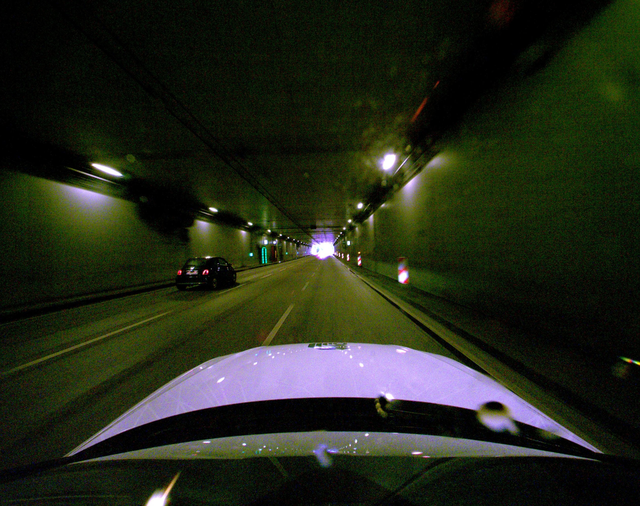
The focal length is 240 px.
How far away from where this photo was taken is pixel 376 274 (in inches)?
560

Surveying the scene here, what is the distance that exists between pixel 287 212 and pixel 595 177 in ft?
63.4

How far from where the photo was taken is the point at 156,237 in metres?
12.8

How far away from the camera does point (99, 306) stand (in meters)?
7.69

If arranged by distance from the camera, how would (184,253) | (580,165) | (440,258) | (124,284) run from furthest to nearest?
(184,253), (124,284), (440,258), (580,165)

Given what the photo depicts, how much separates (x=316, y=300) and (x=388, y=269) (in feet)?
22.2

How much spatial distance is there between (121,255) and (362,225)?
58.0ft

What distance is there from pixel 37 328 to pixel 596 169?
1036 centimetres

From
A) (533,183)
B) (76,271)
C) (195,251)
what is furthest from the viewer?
(195,251)

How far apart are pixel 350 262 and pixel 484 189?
82.5 feet

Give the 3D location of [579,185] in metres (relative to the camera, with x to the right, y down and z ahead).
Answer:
(3.35, -0.86, 3.14)

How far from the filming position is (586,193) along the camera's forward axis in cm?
307

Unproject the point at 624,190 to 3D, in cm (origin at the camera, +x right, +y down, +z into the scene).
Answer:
(335, -68, 267)

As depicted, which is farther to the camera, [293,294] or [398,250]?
[398,250]

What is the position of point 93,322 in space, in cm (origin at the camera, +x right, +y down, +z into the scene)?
(-555, 167, 574)

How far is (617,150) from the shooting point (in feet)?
8.90

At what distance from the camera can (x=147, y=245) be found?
12217 mm

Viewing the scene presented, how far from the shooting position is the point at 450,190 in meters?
6.36

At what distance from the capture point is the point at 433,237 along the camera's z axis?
7457mm

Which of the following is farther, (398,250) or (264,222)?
(264,222)

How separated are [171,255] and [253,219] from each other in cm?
1081

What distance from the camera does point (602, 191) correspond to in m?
2.89
